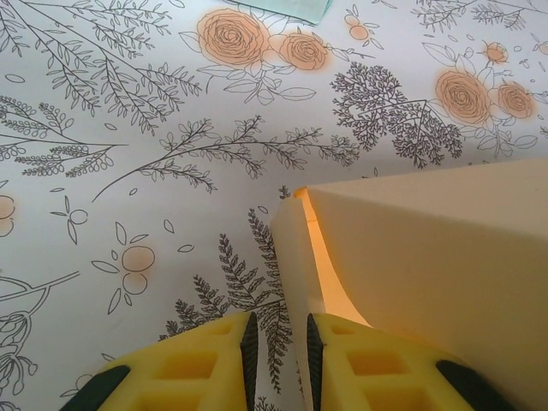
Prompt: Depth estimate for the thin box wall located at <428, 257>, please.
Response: 0.073 m

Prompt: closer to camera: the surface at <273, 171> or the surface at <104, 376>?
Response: the surface at <104, 376>

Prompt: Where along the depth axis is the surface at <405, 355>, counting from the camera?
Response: 0.067 m

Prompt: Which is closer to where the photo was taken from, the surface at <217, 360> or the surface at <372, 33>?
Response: the surface at <217, 360>

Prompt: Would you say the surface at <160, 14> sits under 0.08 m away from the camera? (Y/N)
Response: N

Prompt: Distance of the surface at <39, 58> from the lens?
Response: 0.156 m

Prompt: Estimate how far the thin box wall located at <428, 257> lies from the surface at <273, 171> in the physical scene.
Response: 0.102 m

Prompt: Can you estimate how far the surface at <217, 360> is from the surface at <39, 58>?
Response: 0.168 m

